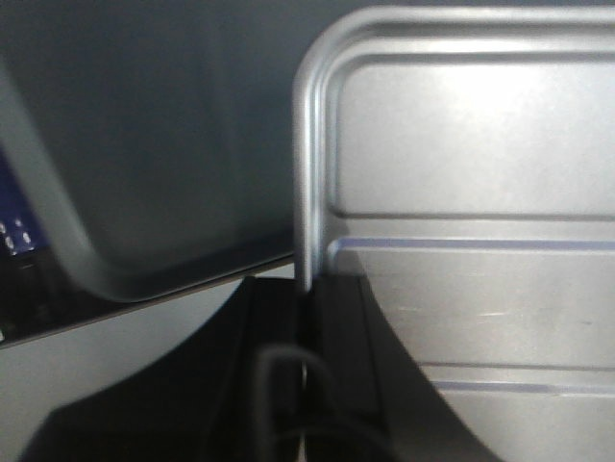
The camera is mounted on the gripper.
In terms of depth, which comes first from the camera: the surface at (534, 411) or the surface at (568, 252)?
The surface at (568, 252).
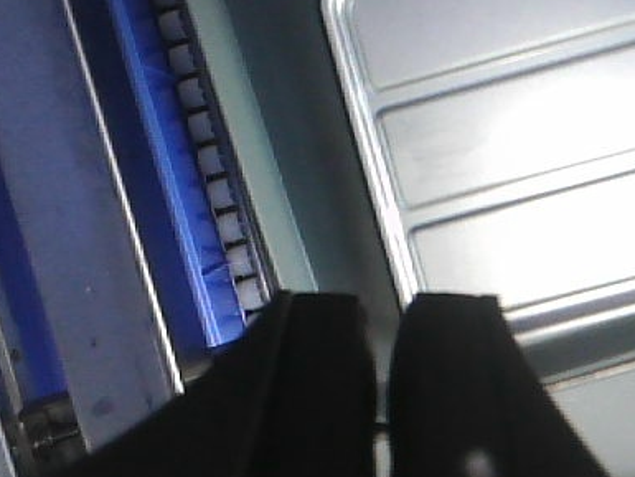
In terms of depth, which comes first from the camera: the surface at (353, 429) or the surface at (624, 53)?
The surface at (353, 429).
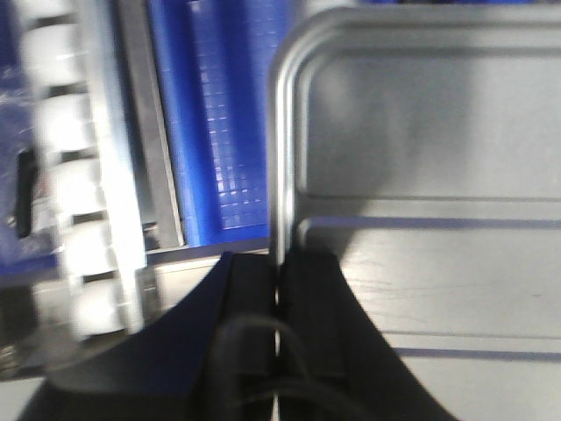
In terms of depth, which comes first from the camera: the surface at (82, 263) or the surface at (416, 117)?
The surface at (416, 117).
